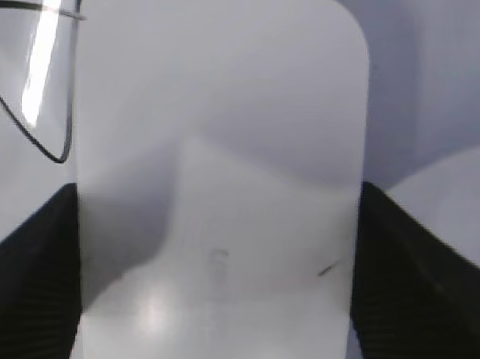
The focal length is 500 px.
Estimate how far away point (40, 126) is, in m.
0.17
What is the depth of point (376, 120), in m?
0.14
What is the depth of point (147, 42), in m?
0.11
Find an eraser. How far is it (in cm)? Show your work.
Pixel: (224, 178)
Opposite edges: (77, 178), (361, 178)
Size in the image = 361 - 77 = 284 px
Real size: about 6.3 cm
Depth = focal length * real size / size in the image = 500 * 6.3 / 284 = 11.1 cm
